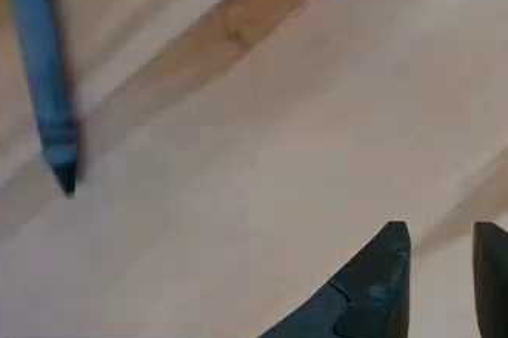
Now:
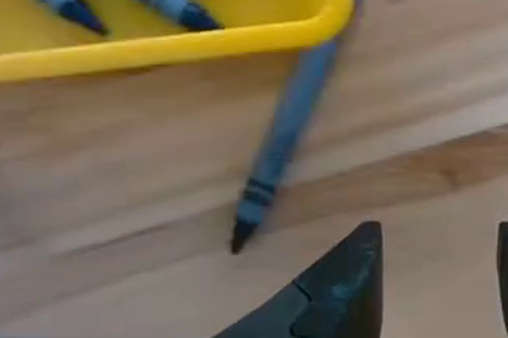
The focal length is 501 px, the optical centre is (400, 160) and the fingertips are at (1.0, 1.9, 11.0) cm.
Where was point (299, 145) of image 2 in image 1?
[73, 67]
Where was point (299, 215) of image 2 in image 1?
[110, 136]
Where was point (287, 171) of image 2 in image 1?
[77, 99]
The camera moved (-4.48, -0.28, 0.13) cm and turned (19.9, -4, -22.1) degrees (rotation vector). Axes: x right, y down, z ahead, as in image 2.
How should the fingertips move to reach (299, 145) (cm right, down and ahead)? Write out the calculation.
Match in image 1: (73, 67)
Lens distortion: small
Without the rotation = (73, 67) rotated by (-19.9, 4, 22.1) degrees = (154, 137)
Parallax in x = 154 - 299 = -145 px
Pixels from centre = 154 - 400 = -246 px
Depth = (focal length * move right - pixels from centre * move ahead) / parallax = (501 * (-4.48) - (-246) * 0.13) / (-145) = (-2244.48 - (-31.98)) / (-145) = -2212.5 / (-145) = 15.3 cm
Right of the camera = (x - centre x) * depth / focal length = (299 - 400) * 15.3 / 501 = -3.1 cm
Down from the camera = (y - centre y) * depth / focal length = (145 - 160) * 15.3 / 501 = -0.5 cm
From the fingertips = (right, down, depth) - fingertips = (-3.1, -0.5, 15.3) - (1.0, 1.9, 11.0) = (-4.1, -2.4, 4.3) cm
Would closing now pinch that exact spot? no
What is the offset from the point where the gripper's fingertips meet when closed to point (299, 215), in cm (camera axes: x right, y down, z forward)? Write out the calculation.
Match in image 1: (110, 136)
Lens distortion: small
Without the rotation = (110, 136) rotated by (-19.9, 4, 22.1) degrees = (149, 207)
Parallax in x = 149 - 299 = -150 px
Pixels from centre = 149 - 400 = -251 px
Depth = (focal length * move right - pixels from centre * move ahead) / parallax = (501 * (-4.48) - (-251) * 0.13) / (-150) = (-2244.48 - (-32.63)) / (-150) = -2211.85 / (-150) = 14.7 cm
Right of the camera = (x - centre x) * depth / focal length = (299 - 400) * 14.7 / 501 = -3.0 cm
Down from the camera = (y - centre y) * depth / focal length = (215 - 160) * 14.7 / 501 = 1.6 cm
From the fingertips = (right, down, depth) - fingertips = (-3.0, 1.6, 14.7) - (1.0, 1.9, 11.0) = (-4.0, -0.3, 3.7) cm
Would closing now pinch that exact spot? no
